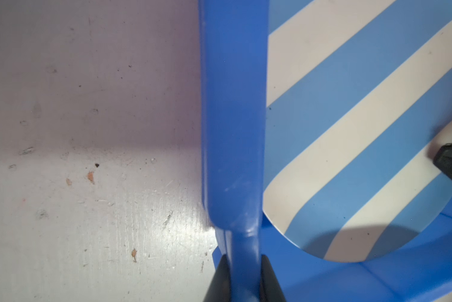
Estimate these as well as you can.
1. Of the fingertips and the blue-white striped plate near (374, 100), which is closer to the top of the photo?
The blue-white striped plate near (374, 100) is nearer the top of the photo than the fingertips.
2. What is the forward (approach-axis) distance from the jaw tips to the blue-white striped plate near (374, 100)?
7.3 centimetres forward.
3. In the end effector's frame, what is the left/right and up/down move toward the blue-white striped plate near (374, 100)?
Aligning the claw with the blue-white striped plate near (374, 100) in the end effector's frame takes 9.0 centimetres to the right and 5.6 centimetres up.
